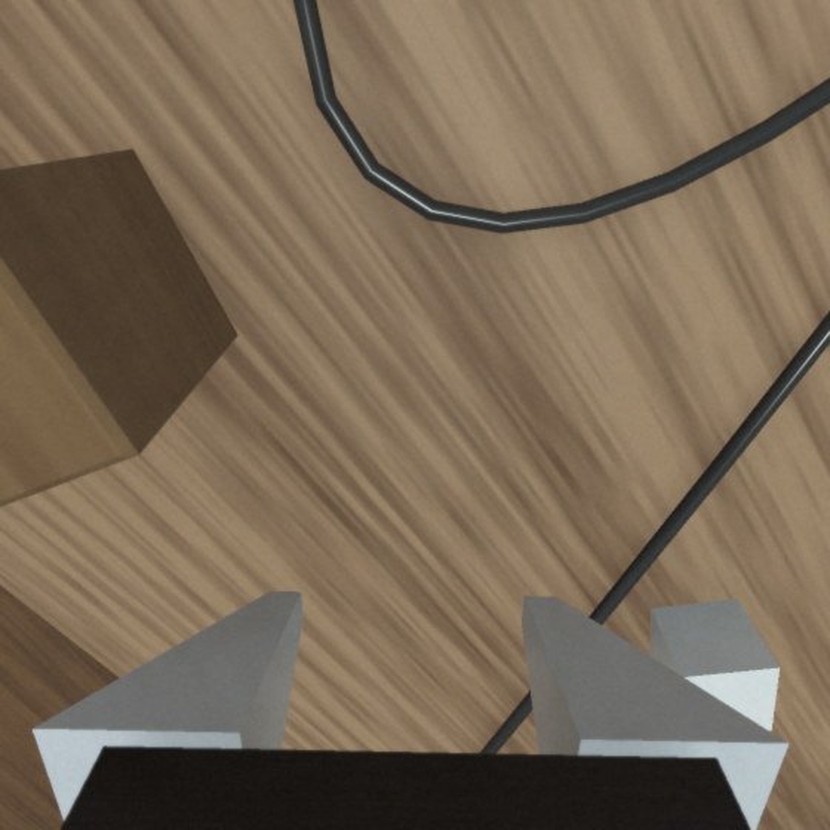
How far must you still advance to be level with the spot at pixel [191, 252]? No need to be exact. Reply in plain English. Roughly 22 mm ahead of the tips.
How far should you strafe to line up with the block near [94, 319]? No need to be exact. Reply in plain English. Best guess: 45 mm to the left.
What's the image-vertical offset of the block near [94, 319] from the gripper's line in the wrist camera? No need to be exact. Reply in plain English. Roughly 70 mm up.
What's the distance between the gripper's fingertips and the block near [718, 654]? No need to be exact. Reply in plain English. The block near [718, 654] is 78 mm away.
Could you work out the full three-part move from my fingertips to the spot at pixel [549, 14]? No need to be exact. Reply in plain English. To get to the spot at pixel [549, 14]: 23 mm to the right, 113 mm up and 19 mm forward.
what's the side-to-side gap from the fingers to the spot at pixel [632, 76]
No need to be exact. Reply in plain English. Probably 39 mm to the right.
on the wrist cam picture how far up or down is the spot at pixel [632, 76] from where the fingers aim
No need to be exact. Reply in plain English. A correction of 104 mm up.
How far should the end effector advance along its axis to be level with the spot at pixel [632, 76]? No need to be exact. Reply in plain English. Approx. 20 mm.
